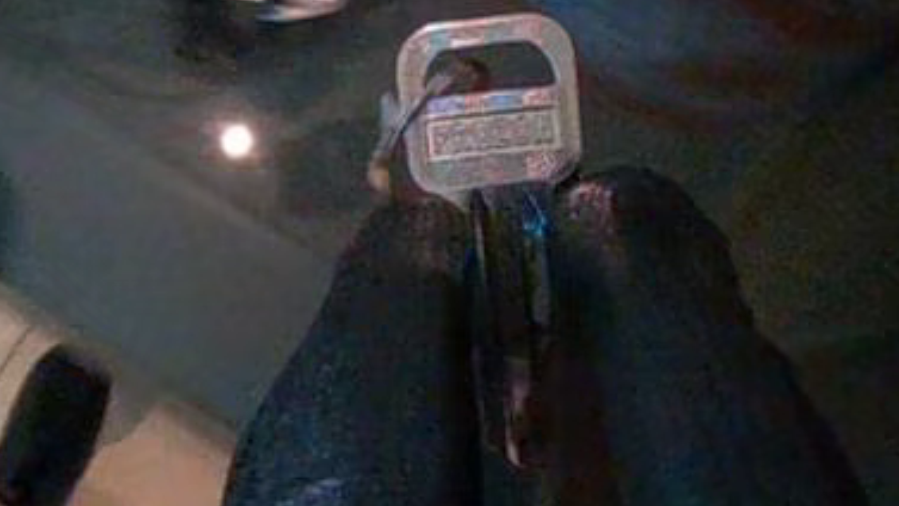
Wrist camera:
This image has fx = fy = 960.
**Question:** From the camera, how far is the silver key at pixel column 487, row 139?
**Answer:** 9.9 cm

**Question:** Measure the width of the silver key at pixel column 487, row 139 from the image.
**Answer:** 1.7 cm

